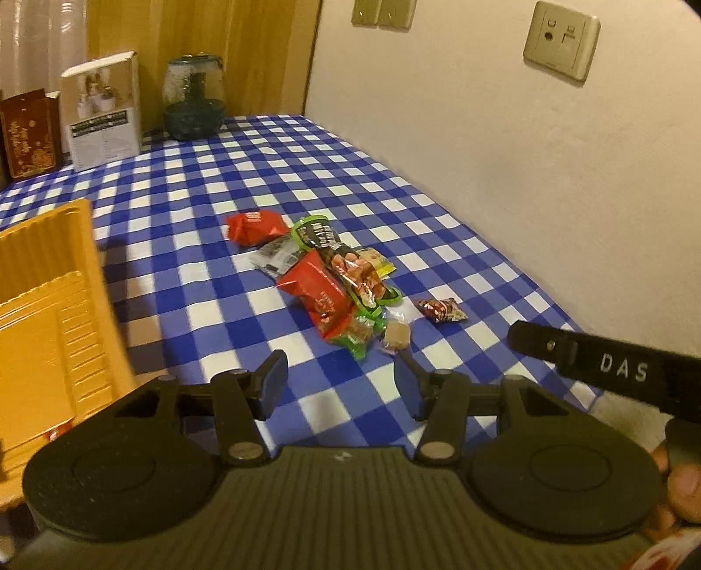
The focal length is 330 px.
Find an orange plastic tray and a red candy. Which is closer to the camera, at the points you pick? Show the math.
Orange plastic tray: pixel (86, 368), depth ~ 18.9 cm
Red candy: pixel (252, 228), depth ~ 31.9 cm
Depths: 18.9 < 31.9
Answer: orange plastic tray
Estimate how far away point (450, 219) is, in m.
0.44
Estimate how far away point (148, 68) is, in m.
0.47
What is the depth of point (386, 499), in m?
0.05
